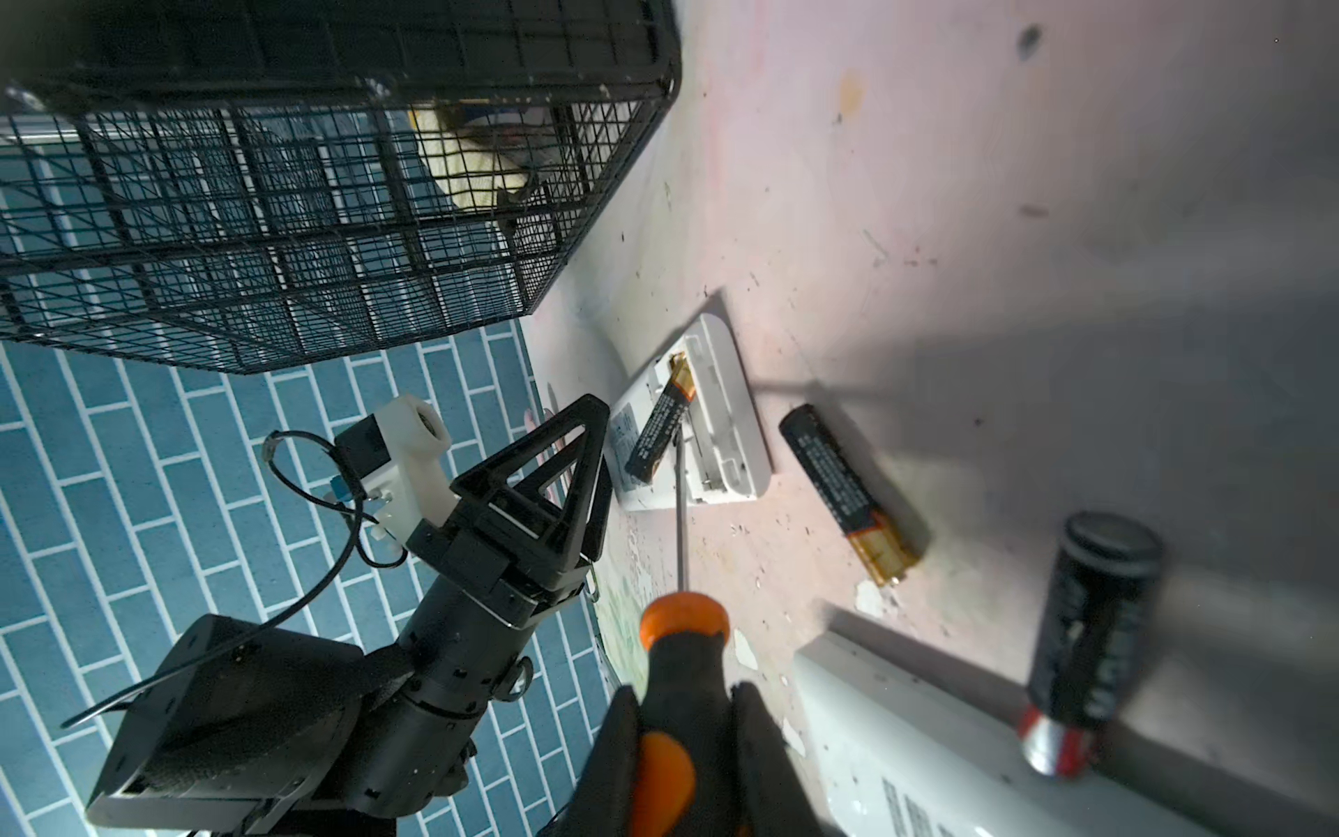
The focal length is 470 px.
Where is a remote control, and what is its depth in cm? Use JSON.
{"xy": [725, 442], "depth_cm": 14.9}
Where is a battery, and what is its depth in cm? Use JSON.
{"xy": [659, 423], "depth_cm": 16.4}
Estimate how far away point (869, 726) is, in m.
0.108
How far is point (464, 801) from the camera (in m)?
0.683
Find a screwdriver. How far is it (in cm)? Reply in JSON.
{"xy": [685, 616], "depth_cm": 9.0}
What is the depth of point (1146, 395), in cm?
6.2
